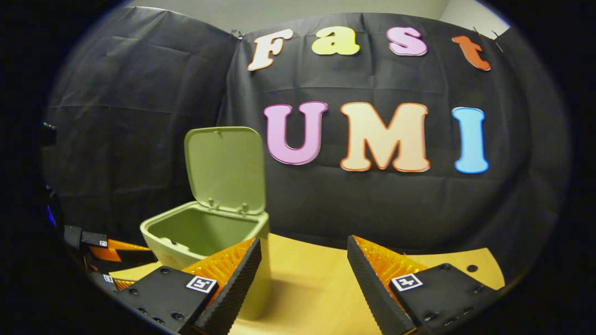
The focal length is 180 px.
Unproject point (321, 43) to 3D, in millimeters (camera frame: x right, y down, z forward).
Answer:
(114, -705, 711)

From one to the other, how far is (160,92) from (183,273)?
3.244ft

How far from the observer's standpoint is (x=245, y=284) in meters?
0.091

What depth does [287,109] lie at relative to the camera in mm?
722

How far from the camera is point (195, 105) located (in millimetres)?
790

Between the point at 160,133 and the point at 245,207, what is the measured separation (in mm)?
721

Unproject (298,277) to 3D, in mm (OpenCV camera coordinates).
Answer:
(1, 343, 415)

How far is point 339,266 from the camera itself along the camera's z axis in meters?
0.467

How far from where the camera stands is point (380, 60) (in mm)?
579

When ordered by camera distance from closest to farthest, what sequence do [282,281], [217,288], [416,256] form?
[217,288]
[282,281]
[416,256]

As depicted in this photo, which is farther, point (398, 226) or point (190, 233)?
point (398, 226)

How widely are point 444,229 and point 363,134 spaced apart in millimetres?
528

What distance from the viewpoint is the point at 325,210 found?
0.681 metres

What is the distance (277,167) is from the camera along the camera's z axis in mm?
759

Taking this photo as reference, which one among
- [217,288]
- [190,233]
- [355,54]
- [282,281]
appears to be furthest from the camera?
[355,54]

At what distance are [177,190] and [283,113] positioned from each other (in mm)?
654

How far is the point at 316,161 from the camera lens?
69.2cm

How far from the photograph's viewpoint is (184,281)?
61mm

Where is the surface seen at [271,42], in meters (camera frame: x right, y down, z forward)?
(-0.158, -0.842, 0.835)

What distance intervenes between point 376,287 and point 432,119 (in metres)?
0.671

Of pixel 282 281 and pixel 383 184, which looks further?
pixel 383 184

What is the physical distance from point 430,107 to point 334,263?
694mm
